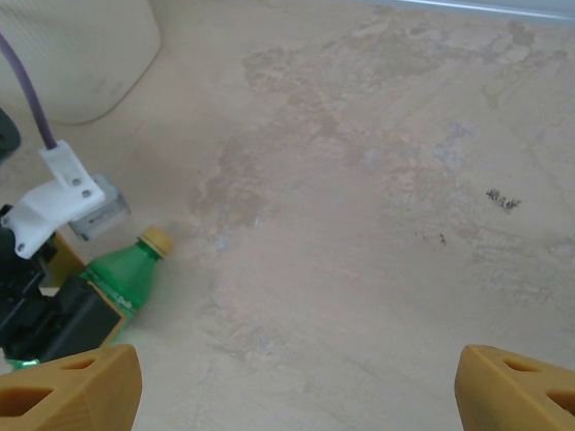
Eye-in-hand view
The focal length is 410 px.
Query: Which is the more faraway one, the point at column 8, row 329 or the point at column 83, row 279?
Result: The point at column 83, row 279 is further.
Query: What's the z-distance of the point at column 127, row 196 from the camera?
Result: I'd say 0.462 m.
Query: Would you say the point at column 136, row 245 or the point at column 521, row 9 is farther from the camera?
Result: The point at column 521, row 9 is farther.
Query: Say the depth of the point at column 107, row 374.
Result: Roughly 0.080 m from the viewpoint.
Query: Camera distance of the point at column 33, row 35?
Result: Roughly 0.421 m from the viewpoint.
